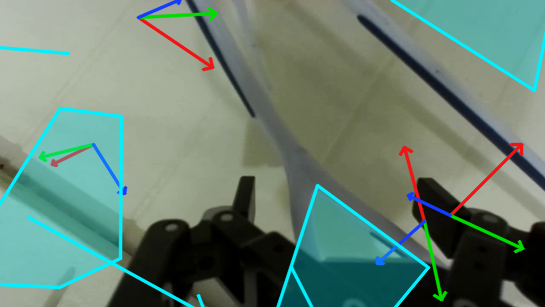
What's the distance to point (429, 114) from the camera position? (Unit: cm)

About 23.2cm.

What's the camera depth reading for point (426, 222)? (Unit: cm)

Its depth is about 15.1cm.

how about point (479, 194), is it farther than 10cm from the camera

Yep

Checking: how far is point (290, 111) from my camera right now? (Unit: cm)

Looks like 22.0cm.

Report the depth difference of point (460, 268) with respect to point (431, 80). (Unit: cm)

-15.1cm, approximately.

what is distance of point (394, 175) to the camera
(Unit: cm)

Approximately 22.4cm.

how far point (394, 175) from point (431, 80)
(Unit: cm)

Looks like 7.8cm.

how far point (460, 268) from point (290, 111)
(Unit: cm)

15.5cm or so.

